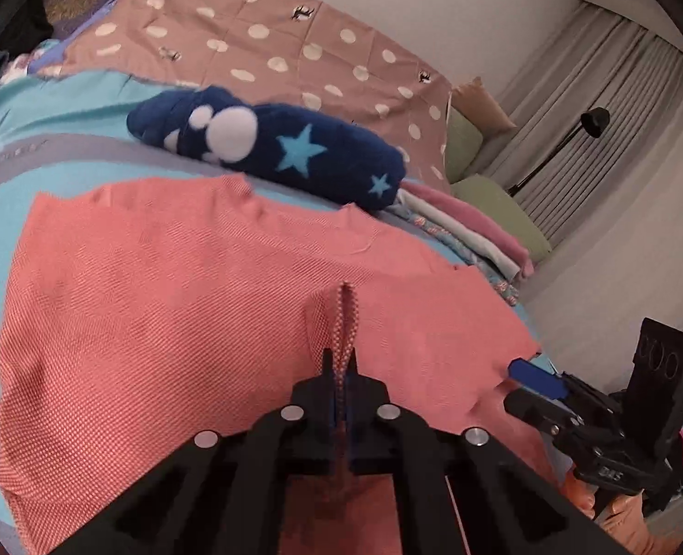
1. How far into the scene is the surface at column 130, row 376, counting from the camera?
3.3 inches
2. Quick one: the surface at column 513, row 464 or the surface at column 488, row 106, which is farther out from the camera?
the surface at column 488, row 106
3. Report the depth value at the surface at column 190, row 100.
9.9 inches
4. Going by depth from the camera, is the surface at column 492, row 497 the nearer one relative to the surface at column 537, row 160?
yes
5. Roughly how far is the surface at column 130, row 376 from the surface at column 537, row 160 in the actual scene?
65.0 inches
6. Tell me the distance between the surface at column 190, row 100 and the surface at column 398, row 439.
14.5 inches
7. Distance between the surface at column 488, row 106 and the surface at column 513, row 464 please
60.9 inches
8. distance camera the surface at column 398, row 439
2.7 inches
